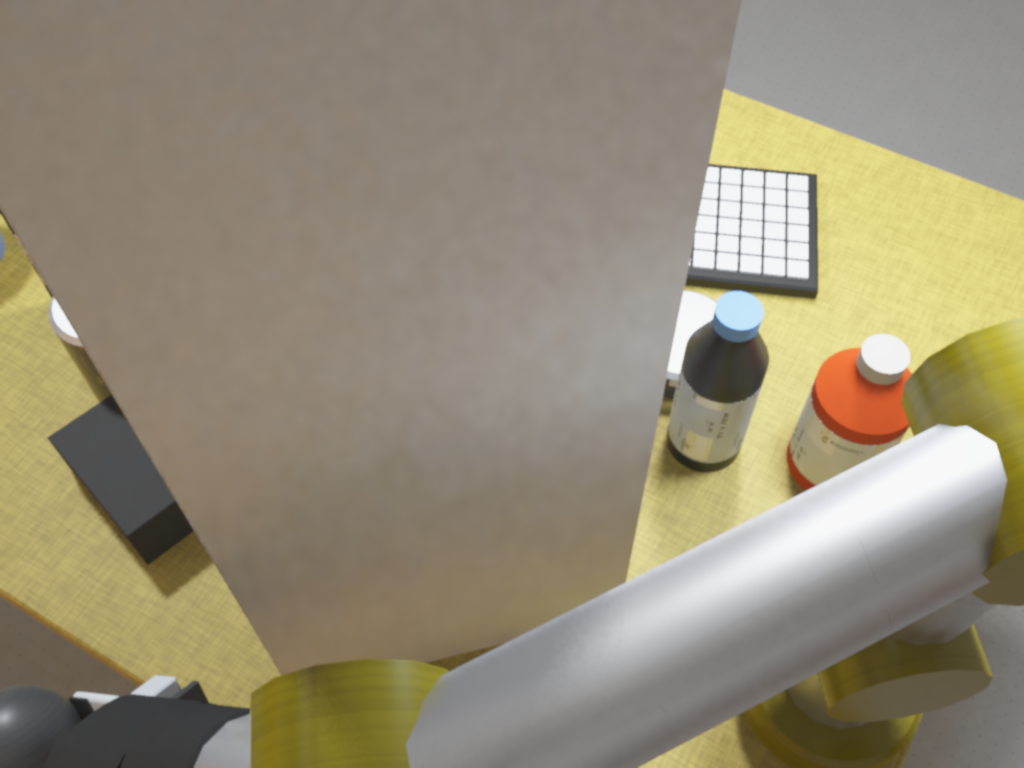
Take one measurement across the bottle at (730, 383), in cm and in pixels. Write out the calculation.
Real size ≈ 5.3 cm
Opposite edges: (680, 371), (759, 391)
Size in pixels = sqrt((759 - 680)^2 + (391 - 371)^2) = 81 px
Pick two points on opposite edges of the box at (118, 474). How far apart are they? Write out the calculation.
Real size ≈ 11.5 cm
Opposite edges: (79, 416), (168, 548)
Size in pixels = sqrt((168 - 79)^2 + (548 - 416)^2) = 159 px
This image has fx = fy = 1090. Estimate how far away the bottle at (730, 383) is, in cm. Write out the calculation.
Distance = focal length * real size / size in pixels = 1090 * 5.3 / 81 = 71.3 cm
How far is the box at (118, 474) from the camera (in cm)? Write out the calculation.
Distance = focal length * real size / size in pixels = 1090 * 11.5 / 159 = 78.8 cm
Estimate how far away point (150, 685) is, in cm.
57.9
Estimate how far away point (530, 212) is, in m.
0.38
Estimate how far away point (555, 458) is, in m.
0.53
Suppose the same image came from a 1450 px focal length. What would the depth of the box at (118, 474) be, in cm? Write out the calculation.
Distance = focal length * real size / size in pixels = 1450 * 11.5 / 159 = 104.9 cm
